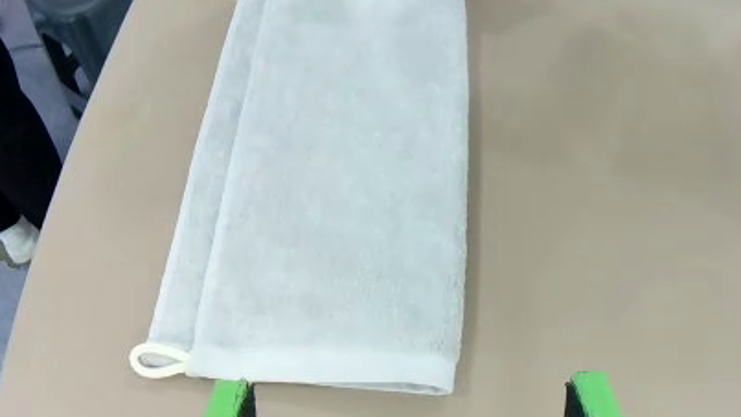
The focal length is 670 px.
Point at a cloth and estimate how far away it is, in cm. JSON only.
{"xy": [317, 265], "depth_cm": 40.5}
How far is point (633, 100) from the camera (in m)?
0.46
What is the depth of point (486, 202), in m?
0.42
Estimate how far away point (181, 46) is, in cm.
50.1
